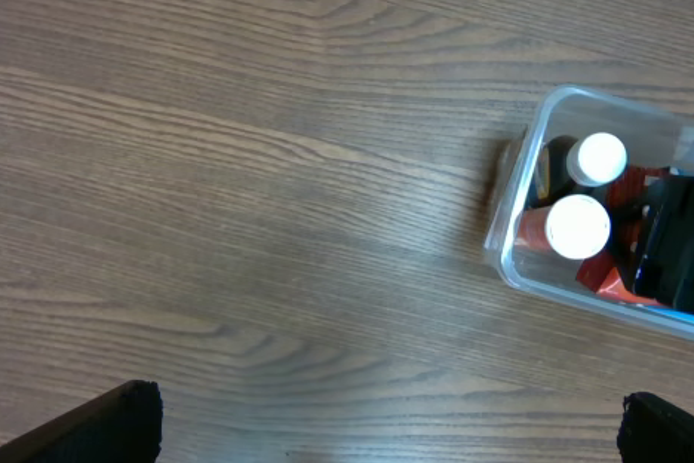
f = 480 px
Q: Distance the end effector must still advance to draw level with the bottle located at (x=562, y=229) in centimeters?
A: 16.5cm.
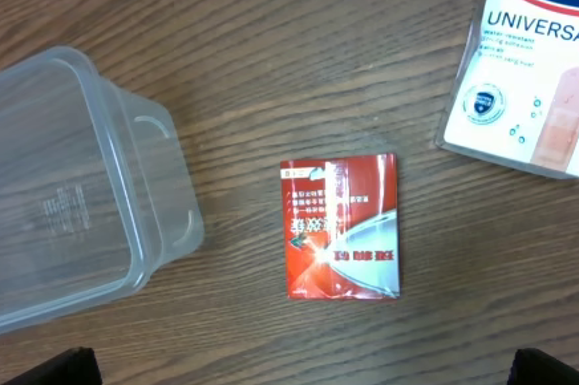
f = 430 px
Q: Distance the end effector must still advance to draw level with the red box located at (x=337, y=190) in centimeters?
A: 17.0cm.
